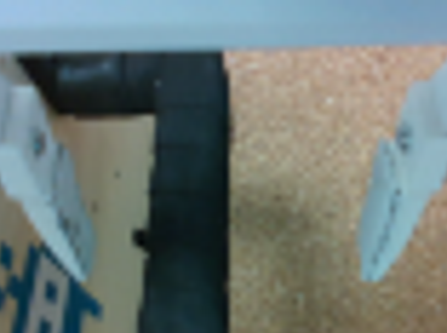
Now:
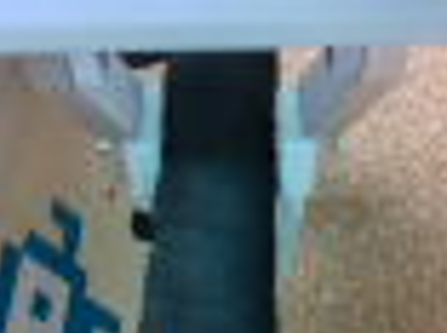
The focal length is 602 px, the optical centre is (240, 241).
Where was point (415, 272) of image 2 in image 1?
[345, 269]
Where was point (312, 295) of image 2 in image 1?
[262, 286]
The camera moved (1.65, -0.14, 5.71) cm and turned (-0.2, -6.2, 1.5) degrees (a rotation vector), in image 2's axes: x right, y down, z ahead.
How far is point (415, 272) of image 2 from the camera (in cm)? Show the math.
Match in image 1: (345, 269)
Lens distortion: small
Corrected for the turn = (345, 269) rotated by (0.2, 6.2, -1.5) degrees = (414, 264)
Parallax in y = 264 - 272 = -8 px, too small to triangulate
Depth ≈ 27.2 cm
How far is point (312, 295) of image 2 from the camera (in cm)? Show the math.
Match in image 1: (262, 286)
Lens distortion: small
Corrected for the turn = (262, 286) rotated by (0.2, 6.2, -1.5) degrees = (329, 283)
Parallax in x = 329 - 312 = 17 px
Pixels from centre = 329 - 240 = 89 px
Depth = (focal length * move right - pixels from centre * move ahead) / parallax = (602 * 1.65 - 89 * 5.71) / 17 = (993.3 - 508.19) / 17 = 485.11 / 17 = 28.5 cm
